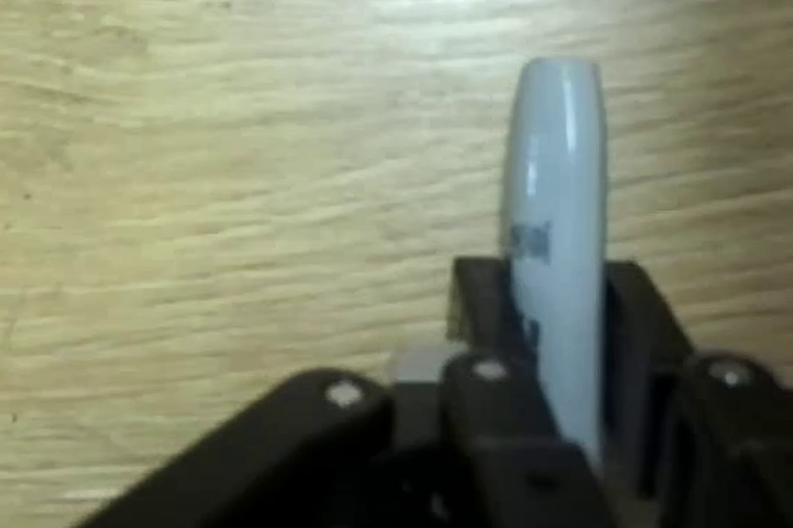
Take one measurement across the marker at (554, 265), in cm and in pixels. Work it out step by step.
Real span ≈ 1.4 cm
Opposite edges: (511, 265), (603, 265)
Apparent span = 603 - 511 = 92 px
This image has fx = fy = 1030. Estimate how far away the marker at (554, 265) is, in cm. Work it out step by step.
Depth = focal length * real span / apparent span = 1030 * 1.4 / 92 = 15.7 cm
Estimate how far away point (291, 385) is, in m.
0.124
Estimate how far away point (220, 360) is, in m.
0.187
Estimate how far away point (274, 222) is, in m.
0.185
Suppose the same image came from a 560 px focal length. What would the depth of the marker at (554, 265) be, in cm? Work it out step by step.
Depth = focal length * real span / apparent span = 560 * 1.4 / 92 = 8.5 cm
